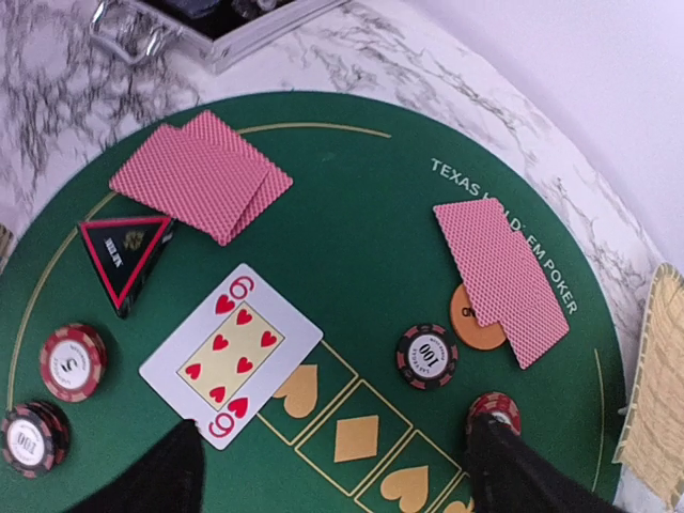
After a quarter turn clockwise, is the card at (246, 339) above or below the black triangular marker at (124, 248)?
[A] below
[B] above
A
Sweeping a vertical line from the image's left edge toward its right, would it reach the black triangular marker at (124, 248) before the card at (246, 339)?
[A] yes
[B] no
A
